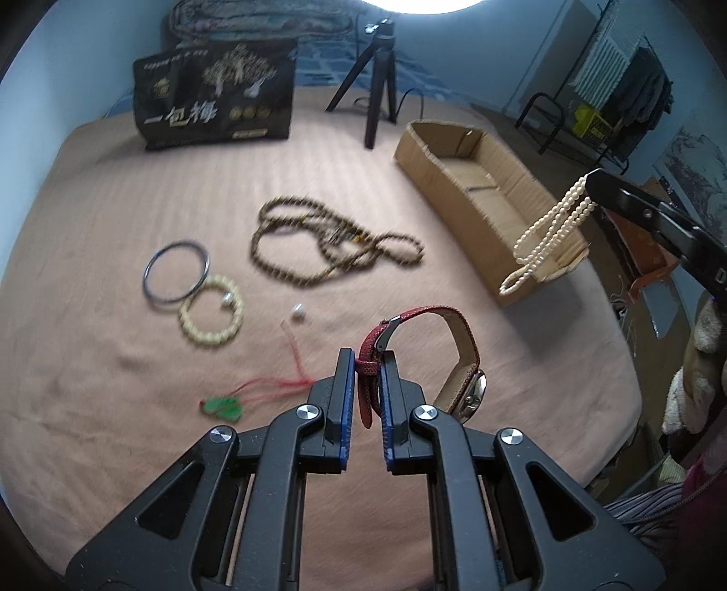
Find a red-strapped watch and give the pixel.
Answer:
(455, 359)

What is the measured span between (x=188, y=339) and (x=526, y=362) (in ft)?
1.060

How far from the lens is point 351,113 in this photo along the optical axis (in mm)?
425

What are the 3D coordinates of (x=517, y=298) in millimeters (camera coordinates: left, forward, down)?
(-156, 255, 11)

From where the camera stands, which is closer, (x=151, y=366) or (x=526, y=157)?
(x=151, y=366)

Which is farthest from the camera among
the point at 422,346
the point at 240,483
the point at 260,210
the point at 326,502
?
the point at 260,210

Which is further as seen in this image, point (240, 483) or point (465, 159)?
point (465, 159)

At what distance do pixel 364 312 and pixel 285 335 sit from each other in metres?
0.070

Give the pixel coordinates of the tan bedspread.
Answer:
(114, 364)

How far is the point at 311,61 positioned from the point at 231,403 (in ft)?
2.837

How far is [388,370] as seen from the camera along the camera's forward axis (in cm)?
10.2

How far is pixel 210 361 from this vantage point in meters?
0.190

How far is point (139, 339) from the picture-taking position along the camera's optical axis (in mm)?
179

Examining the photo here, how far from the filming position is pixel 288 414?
7.7 centimetres

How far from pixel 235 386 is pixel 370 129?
1.221 ft

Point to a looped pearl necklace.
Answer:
[550, 232]

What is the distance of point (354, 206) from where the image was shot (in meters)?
0.302

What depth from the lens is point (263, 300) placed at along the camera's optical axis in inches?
8.86

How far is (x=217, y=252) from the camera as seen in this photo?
23.7 centimetres

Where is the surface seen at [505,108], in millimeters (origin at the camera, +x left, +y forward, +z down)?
(-1100, 1660, -1394)
